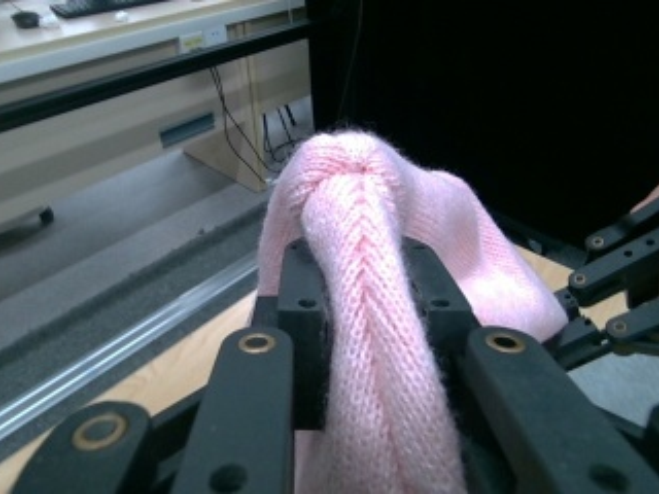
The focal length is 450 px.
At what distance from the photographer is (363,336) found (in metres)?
0.08

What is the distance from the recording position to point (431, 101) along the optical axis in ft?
4.76

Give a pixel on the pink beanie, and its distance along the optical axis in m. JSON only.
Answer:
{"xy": [375, 340], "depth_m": 0.079}

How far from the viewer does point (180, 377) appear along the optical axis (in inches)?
19.44

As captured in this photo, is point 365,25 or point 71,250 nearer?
point 365,25

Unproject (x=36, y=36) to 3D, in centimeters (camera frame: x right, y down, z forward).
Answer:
(-75.7, -54.5, 110.9)

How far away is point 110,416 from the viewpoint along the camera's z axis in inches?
2.35

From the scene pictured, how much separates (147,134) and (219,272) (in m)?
0.50

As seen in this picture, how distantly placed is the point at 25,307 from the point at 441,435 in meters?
1.63

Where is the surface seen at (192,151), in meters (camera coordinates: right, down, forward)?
(-0.640, -0.447, 2.057)

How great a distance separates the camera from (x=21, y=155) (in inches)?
45.04

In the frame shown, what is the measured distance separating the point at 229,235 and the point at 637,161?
125.2cm

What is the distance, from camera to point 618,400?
18.61 inches

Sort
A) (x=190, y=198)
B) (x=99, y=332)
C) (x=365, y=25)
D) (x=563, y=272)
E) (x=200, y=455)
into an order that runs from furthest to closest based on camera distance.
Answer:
(x=190, y=198)
(x=365, y=25)
(x=99, y=332)
(x=563, y=272)
(x=200, y=455)

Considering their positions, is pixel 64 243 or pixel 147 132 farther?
pixel 64 243

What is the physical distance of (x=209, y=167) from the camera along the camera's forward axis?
2016mm

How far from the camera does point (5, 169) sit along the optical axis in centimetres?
113.0

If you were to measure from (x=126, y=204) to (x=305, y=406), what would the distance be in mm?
1912
